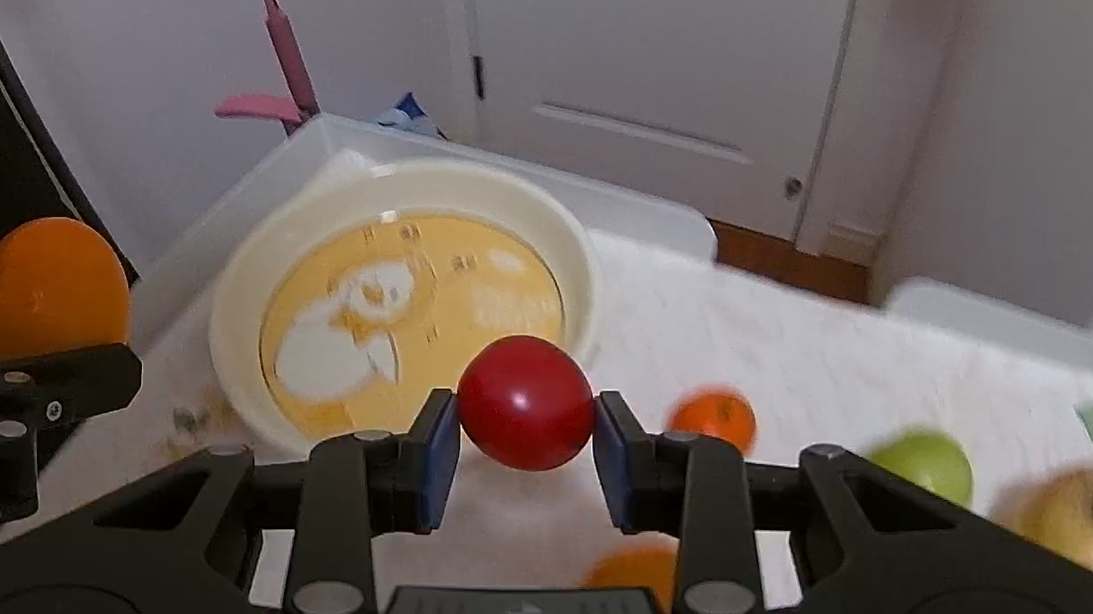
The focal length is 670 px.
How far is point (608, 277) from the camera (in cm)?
36.9
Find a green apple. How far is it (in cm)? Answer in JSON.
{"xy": [926, 459], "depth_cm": 22.7}
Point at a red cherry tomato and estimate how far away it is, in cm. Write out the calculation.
Position in the image: (524, 399)
Opposite edges: (473, 360), (580, 449)
Size in the image = sqrt((580 - 473)^2 + (449 - 360)^2) = 139 px
True size ≈ 2.9 cm
Depth = focal length * true size / size in the image = 670 * 2.9 / 139 = 14.0 cm
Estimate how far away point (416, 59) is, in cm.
135.6
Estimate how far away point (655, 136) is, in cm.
139.1
